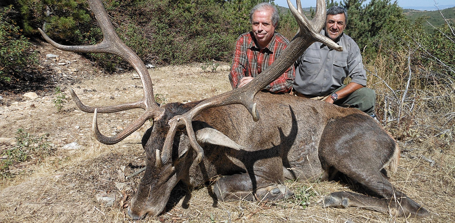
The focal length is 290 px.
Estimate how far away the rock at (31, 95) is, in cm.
748.4
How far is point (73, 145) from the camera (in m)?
5.20
